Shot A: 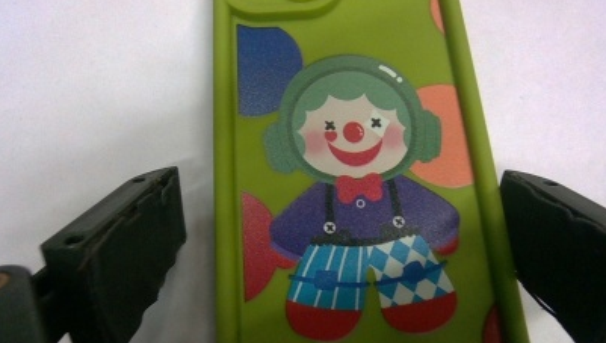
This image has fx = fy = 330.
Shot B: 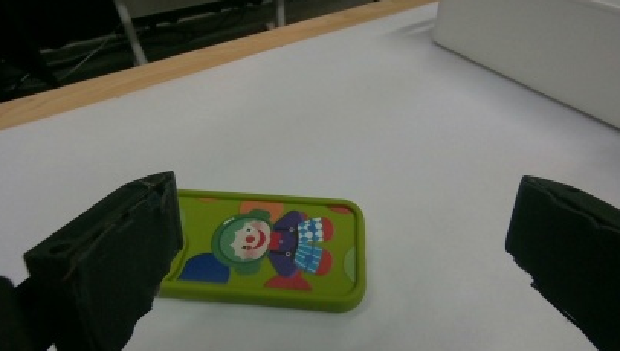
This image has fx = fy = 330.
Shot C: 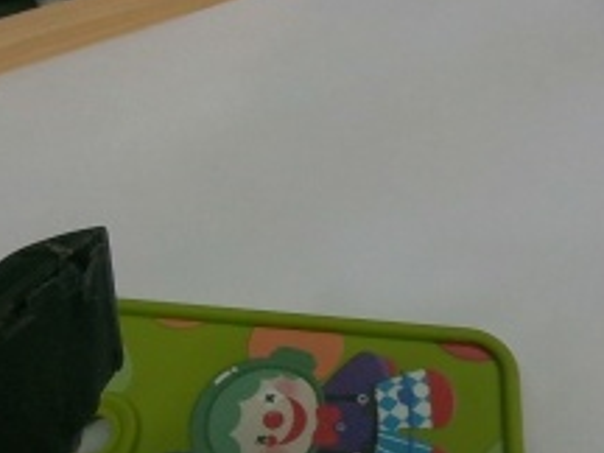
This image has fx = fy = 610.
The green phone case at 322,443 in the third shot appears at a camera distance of 17.2 centimeters.
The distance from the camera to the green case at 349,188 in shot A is 8.7 centimeters.
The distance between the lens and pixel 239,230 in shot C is 24.2 centimeters.
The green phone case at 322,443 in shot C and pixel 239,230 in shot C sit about 9.7 centimeters from each other.
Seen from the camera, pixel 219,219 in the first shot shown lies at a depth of 8.6 centimeters.
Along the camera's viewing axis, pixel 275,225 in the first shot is 8.6 centimeters out.
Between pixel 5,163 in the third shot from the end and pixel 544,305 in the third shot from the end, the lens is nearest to pixel 544,305 in the third shot from the end.
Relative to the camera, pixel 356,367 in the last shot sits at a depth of 18.7 centimeters.
